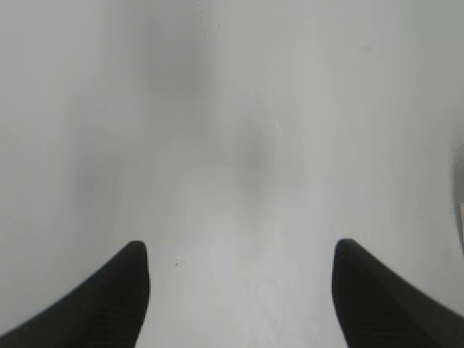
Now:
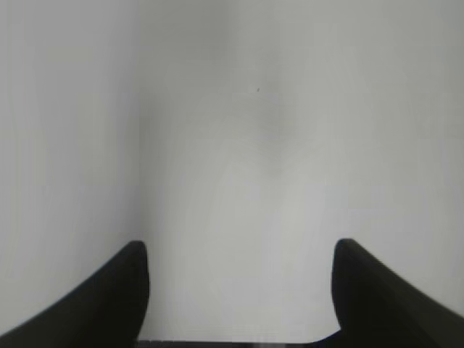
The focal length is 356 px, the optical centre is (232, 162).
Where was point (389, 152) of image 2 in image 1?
[317, 338]
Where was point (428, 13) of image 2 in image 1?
[342, 179]
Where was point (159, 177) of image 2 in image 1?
out of view
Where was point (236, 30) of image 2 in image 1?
[135, 200]
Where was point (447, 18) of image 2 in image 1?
[362, 184]
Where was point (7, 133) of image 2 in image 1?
out of view
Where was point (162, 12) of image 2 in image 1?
[47, 183]
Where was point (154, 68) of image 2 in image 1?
[37, 247]
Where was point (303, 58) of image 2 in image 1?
[212, 230]
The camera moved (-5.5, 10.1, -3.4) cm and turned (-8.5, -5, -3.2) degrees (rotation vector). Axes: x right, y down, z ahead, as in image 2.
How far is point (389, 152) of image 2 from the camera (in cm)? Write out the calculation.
Match in image 1: (317, 338)
Lens distortion: small
Corrected for the turn = (317, 338) rotated by (8.5, 5, 3.2) degrees = (336, 285)
Disparity in y = 285 - 152 = 133 px
Pixels from centre = 285 - 162 = 123 px
Depth = (focal length * move down - pixels from centre * move ahead) / disparity = (356 * 10.1 - 123 * (-3.4)) / 133 = (3595.6 - (-418.2)) / 133 = 4013.8 / 133 = 30.2 cm
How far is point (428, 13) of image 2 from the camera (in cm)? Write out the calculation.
Match in image 1: (342, 179)
Lens distortion: small
Corrected for the turn = (342, 179) rotated by (8.5, 5, 3.2) degrees = (378, 133)
Disparity in y = 133 - 13 = 120 px
Pixels from centre = 133 - 162 = -29 px
Depth = (focal length * move down - pixels from centre * move ahead) / disparity = (356 * 10.1 - (-29) * (-3.4)) / 120 = (3595.6 - 98.6) / 120 = 3497 / 120 = 29.1 cm
